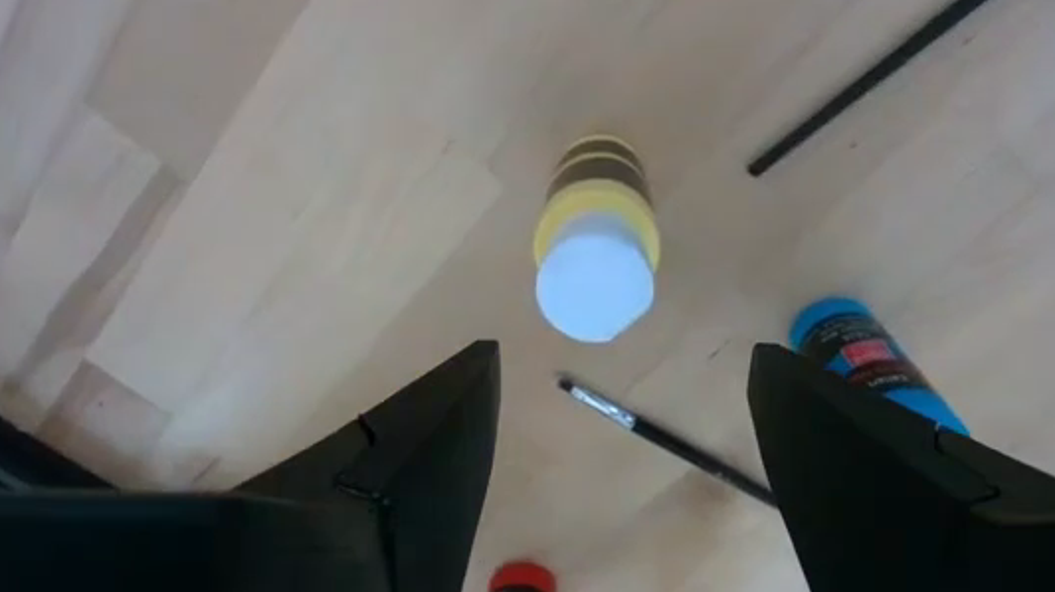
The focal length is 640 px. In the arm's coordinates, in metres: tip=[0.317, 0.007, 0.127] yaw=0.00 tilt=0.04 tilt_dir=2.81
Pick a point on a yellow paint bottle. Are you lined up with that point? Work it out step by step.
Yellow paint bottle: pixel (596, 262)
Going straight down, the gripper lands at: (616, 289)
Offset right in the image ≈ -0.005 m
Offset up in the image ≈ 0.007 m
Image right, in the arm's axes = (cos(yaw), sin(yaw)) = (cos(0.00), sin(0.00)) = (1.000, 0.000)
Image up, in the arm's axes = (-sin(yaw), cos(yaw)) = (0.000, 1.000)
Move = offset right × image right + offset up × image up = -0.005 × (1.000, 0.000) + 0.007 × (0.000, 1.000) = (-0.005, 0.007) m
Target = tip + move = (0.317, 0.007) + (-0.005, 0.007) = (0.312, 0.014) m
Length of the move = √((-0.005)² + 0.007²) = 0.009 m
Lined up (within 0.02 m)? 0.009 < 0.02, so yes
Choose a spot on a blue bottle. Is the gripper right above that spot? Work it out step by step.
Blue bottle: pixel (869, 363)
Going straight down, the gripper lands at: (616, 289)
Offset right in the image ≈ 0.084 m
Offset up in the image ≈ -0.046 m
Image right, in the arm's axes = (cos(yaw), sin(yaw)) = (cos(0.00), sin(0.00)) = (1.000, 0.000)
Image up, in the arm's axes = (-sin(yaw), cos(yaw)) = (0.000, 1.000)
Move = offset right × image right + offset up × image up = 0.084 × (1.000, 0.000) + (-0.046) × (0.000, 1.000) = (0.084, -0.046) m
Target = tip + move = (0.317, 0.007) + (0.084, -0.046) = (0.401, -0.039) m
Length of the move = √(0.084² + (-0.046)²) = 0.096 m
Lined up (within 0.02 m)? 0.096 ≥ 0.02, so no
